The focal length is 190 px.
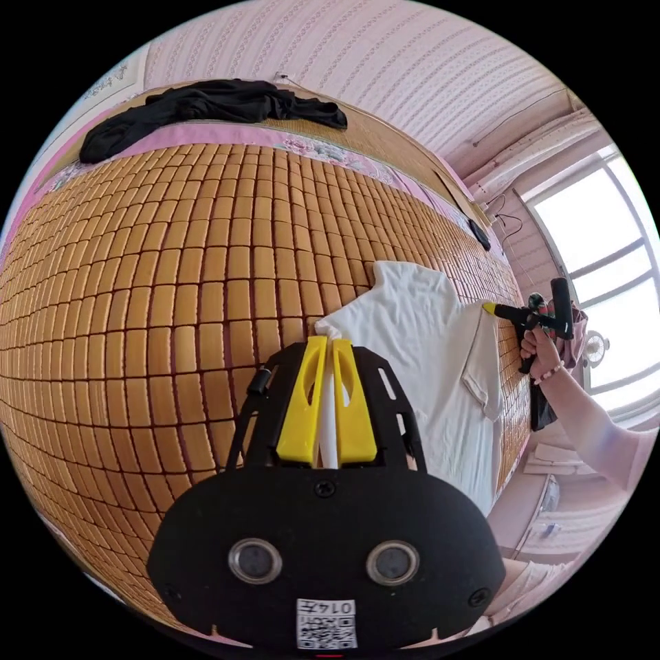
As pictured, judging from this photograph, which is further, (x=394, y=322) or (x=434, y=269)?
(x=434, y=269)

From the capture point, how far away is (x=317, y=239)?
24.5 centimetres

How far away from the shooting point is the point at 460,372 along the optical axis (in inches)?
12.76

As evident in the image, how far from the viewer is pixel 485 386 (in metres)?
0.33

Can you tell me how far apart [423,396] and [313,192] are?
0.37m

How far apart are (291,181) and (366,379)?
328 mm

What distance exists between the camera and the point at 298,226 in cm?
23.4

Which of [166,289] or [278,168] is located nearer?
[166,289]

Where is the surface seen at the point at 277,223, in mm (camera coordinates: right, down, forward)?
(-70, -148, 221)

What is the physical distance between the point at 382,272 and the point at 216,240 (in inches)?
8.69

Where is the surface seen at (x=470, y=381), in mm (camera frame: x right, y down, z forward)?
(277, 89, 324)

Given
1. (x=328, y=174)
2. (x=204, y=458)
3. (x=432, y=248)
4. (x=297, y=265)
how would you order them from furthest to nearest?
(x=432, y=248) → (x=328, y=174) → (x=297, y=265) → (x=204, y=458)

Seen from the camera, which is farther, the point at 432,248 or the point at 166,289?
the point at 432,248

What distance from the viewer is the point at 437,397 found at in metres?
0.28

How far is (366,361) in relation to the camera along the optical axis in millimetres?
101

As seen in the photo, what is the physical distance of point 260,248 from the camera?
20.3cm

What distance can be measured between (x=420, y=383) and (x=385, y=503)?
0.832 feet

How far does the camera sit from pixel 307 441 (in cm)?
6.4

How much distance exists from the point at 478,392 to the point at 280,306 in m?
0.41

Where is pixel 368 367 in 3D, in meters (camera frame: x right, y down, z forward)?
(0.019, 0.015, 0.097)

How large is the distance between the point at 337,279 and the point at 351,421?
0.20 metres

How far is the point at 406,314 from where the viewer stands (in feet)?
0.93

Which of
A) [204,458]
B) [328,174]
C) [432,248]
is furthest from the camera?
[432,248]
